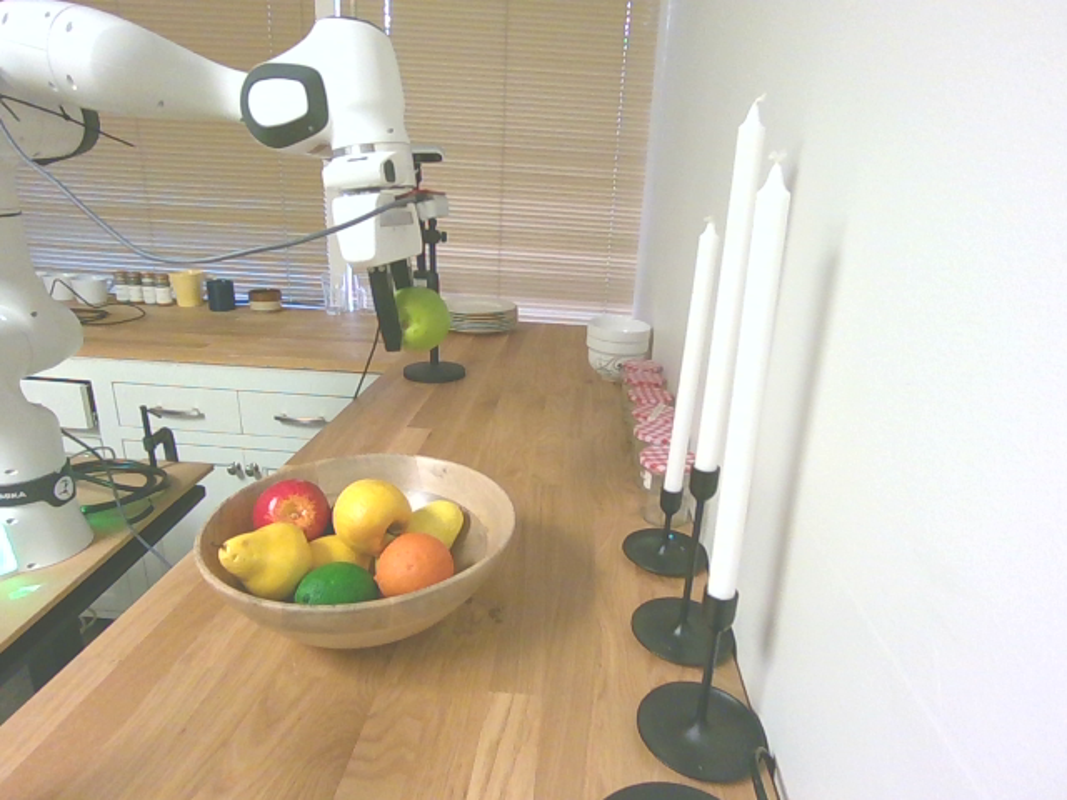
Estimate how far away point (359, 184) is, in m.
0.648
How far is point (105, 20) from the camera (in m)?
0.712
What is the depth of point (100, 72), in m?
0.713
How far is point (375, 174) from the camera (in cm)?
64.4
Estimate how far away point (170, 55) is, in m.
0.752
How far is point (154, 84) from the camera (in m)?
0.746
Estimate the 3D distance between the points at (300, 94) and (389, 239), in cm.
16.6
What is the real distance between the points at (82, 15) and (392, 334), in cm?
48.2
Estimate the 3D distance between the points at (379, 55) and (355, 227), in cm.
18.4
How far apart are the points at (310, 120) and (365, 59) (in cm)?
8.4
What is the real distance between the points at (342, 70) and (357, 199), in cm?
13.7
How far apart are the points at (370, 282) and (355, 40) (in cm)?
24.1
